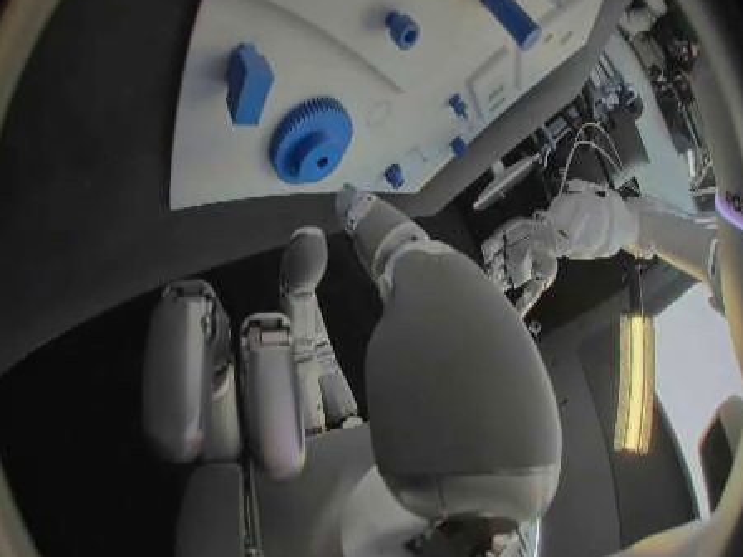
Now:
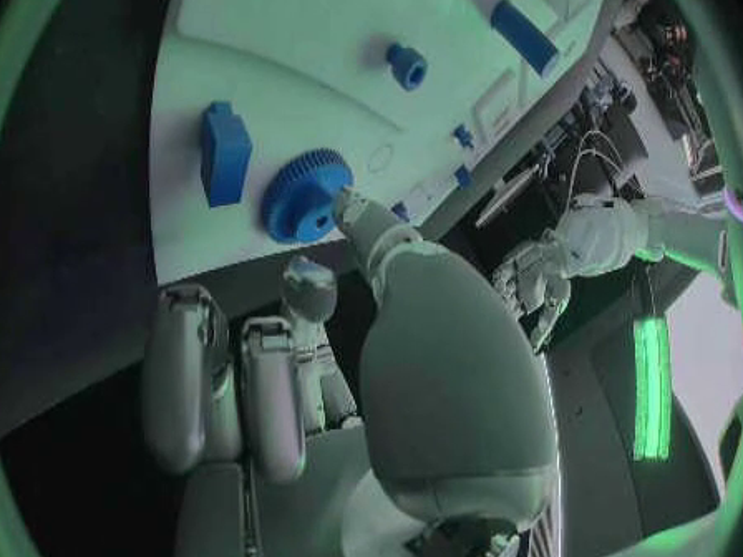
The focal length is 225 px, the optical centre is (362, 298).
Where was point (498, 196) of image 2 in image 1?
[497, 180]
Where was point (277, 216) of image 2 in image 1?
[284, 155]
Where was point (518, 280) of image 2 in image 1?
[506, 254]
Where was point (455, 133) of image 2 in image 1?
[450, 102]
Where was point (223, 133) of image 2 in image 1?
[251, 66]
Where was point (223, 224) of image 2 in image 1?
[235, 156]
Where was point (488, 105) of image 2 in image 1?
[483, 79]
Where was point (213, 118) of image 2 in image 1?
[244, 53]
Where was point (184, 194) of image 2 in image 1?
[208, 119]
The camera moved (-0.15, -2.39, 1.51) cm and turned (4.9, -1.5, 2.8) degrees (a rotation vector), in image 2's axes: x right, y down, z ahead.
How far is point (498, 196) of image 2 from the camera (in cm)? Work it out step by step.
Match in image 1: (497, 180)
Lens distortion: too large to triangulate
Depth by eye ≈ 137.7 cm
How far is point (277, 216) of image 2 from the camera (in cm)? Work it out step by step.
Match in image 1: (284, 155)
Lens distortion: too large to triangulate
Depth by eye ≈ 11.6 cm
